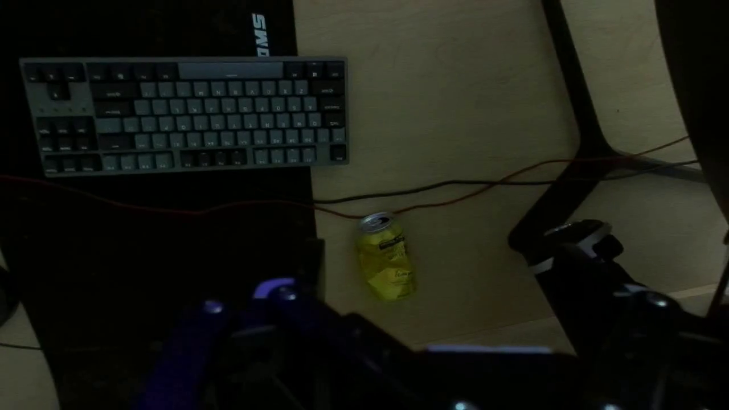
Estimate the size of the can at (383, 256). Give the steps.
Actual size ~ 12.6 cm
Edge pixels: (372, 215), (396, 300)
Size in the image = sqrt((396 - 372)**2 + (300 - 215)**2) = 88 px
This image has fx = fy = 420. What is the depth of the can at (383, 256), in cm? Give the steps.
Distance = focal length * actual size / size in the image = 420 * 12.6 / 88 = 60.1 cm
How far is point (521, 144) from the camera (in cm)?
60.7
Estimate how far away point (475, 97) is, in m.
0.57
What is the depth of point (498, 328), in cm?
71.1
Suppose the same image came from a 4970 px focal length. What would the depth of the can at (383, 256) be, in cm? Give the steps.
Distance = focal length * actual size / size in the image = 4970 * 12.6 / 88 = 711.6 cm
